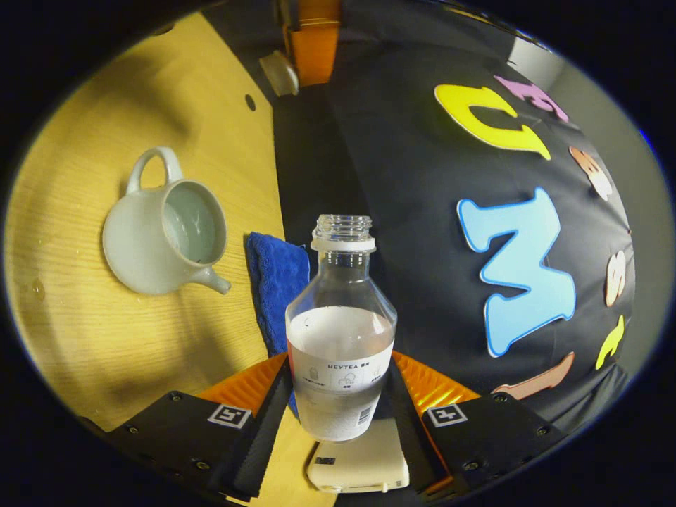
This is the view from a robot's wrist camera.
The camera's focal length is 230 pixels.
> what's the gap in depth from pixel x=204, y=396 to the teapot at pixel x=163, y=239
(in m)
0.023
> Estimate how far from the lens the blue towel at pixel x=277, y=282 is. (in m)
0.314
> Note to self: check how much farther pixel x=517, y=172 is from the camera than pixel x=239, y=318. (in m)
0.119
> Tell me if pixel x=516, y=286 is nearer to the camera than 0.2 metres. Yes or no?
no
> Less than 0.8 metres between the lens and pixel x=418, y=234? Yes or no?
yes
